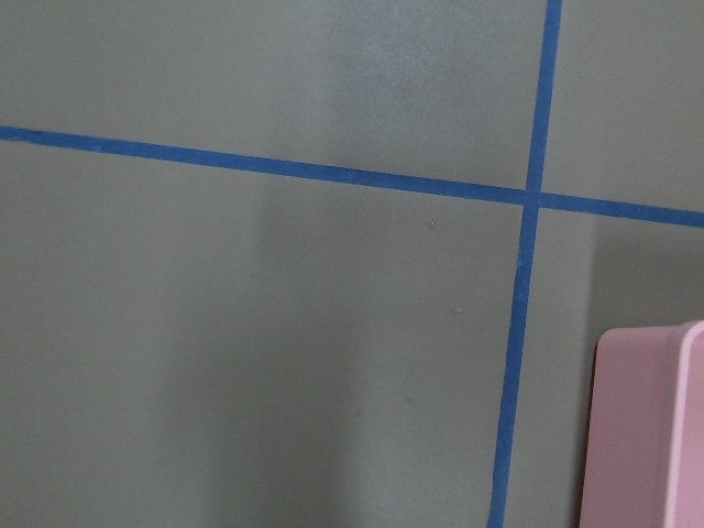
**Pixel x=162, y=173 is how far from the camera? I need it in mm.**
Roughly 340 millimetres from the viewpoint.

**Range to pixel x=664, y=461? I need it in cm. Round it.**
About 22 centimetres.

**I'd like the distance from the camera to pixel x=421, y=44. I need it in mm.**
341 millimetres or so.

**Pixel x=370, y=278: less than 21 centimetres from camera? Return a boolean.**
false

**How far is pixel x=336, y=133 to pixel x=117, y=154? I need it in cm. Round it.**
Approximately 15 centimetres.

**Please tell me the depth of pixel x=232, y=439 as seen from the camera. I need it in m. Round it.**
About 0.33 metres.

